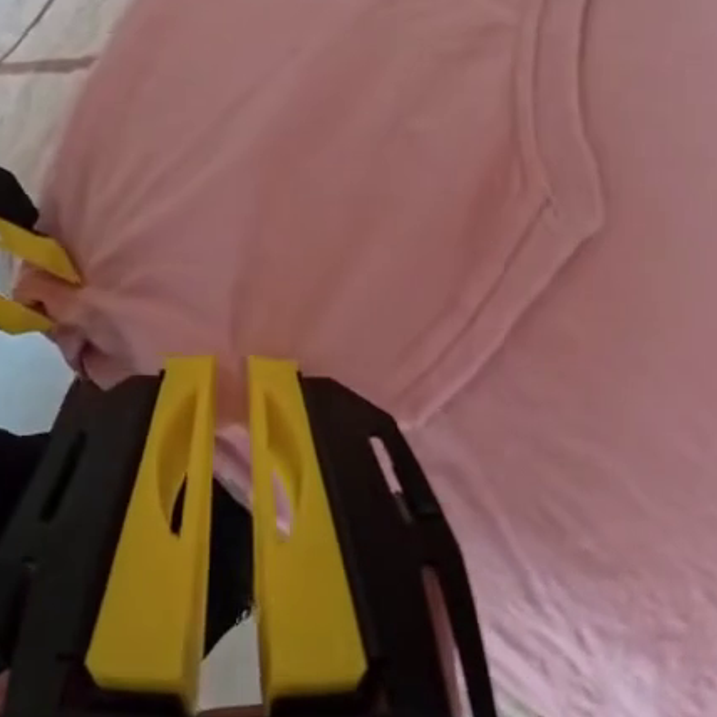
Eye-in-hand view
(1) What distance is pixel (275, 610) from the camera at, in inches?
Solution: 2.5 in
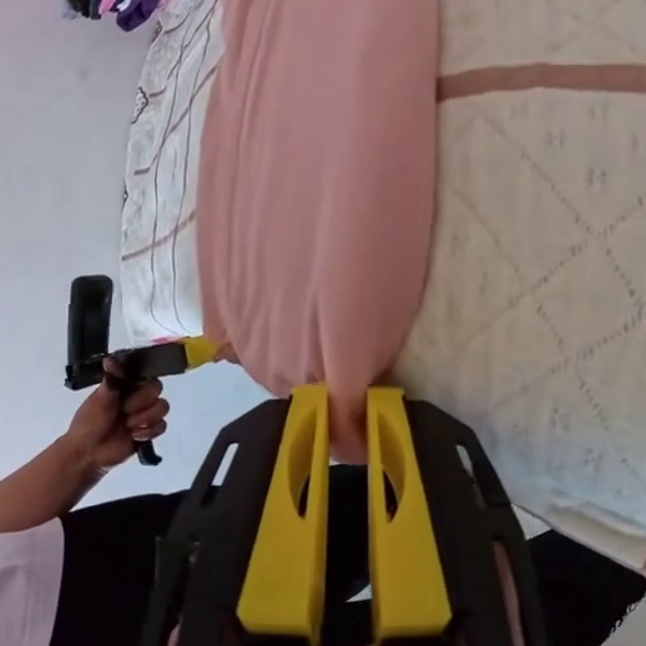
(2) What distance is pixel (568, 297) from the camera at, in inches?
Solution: 3.5 in
